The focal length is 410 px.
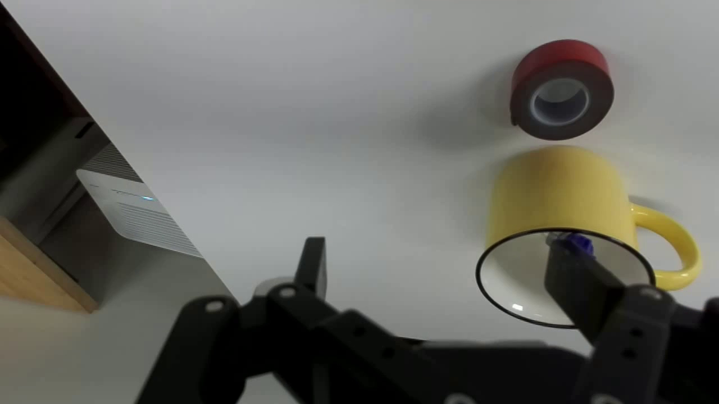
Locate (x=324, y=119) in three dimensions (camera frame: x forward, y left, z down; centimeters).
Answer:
(32.0, 2.8, -6.6)

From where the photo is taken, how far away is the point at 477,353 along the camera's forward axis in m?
0.09

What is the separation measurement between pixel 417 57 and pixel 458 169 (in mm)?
95

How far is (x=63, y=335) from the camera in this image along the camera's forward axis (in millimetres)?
987

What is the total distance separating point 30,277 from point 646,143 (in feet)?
3.79

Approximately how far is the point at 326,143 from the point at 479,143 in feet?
0.39

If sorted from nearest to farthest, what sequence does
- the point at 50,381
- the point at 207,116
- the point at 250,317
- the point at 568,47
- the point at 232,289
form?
the point at 250,317 → the point at 568,47 → the point at 207,116 → the point at 232,289 → the point at 50,381

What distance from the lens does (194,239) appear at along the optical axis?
19.90 inches

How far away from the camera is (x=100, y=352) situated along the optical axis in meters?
0.95

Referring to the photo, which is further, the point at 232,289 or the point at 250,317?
the point at 232,289

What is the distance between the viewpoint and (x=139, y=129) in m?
0.39

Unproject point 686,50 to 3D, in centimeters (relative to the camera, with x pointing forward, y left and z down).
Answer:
(22.0, -17.3, -8.2)

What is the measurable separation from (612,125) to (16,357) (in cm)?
126.5

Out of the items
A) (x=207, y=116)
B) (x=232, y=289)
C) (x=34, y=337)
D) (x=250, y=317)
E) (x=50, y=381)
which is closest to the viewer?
(x=250, y=317)

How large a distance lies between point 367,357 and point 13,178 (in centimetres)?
166.6

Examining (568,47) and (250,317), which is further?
(568,47)

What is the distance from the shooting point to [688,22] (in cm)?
21.1

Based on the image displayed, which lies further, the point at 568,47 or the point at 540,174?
the point at 540,174

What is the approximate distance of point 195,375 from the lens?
3.31 inches

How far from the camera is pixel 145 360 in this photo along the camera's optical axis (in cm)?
91.7

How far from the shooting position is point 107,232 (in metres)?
1.20

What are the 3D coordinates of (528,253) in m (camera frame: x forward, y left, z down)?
(0.296, -0.120, 0.036)

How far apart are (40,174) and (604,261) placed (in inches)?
62.74
